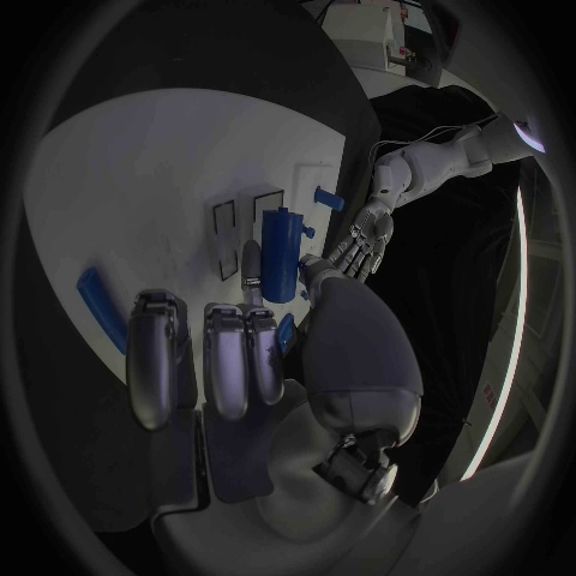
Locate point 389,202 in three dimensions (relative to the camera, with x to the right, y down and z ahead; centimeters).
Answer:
(25.4, -16.4, 31.9)

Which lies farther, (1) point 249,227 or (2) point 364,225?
(2) point 364,225

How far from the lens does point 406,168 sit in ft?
0.990

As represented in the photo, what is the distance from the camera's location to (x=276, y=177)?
0.152 meters

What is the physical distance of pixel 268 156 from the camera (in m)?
0.131

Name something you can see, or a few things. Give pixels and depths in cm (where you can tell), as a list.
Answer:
- long blue bar (101, 307)
- blue cylinder (280, 253): 11.7 cm

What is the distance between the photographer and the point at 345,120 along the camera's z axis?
218mm

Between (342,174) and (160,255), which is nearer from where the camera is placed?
(160,255)

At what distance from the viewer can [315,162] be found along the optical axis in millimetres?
197

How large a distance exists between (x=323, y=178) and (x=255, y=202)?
0.152m

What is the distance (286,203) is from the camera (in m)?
0.182

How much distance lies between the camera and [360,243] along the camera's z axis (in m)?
0.325

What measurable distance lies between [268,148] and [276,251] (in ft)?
0.270

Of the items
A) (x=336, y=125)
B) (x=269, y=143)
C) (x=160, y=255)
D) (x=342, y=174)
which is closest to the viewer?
(x=160, y=255)

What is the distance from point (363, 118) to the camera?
0.274 m

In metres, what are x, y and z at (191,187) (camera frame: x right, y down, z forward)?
(-0.062, -0.053, 0.089)

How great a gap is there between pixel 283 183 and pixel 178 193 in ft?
0.375

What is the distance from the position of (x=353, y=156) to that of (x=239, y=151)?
0.329m
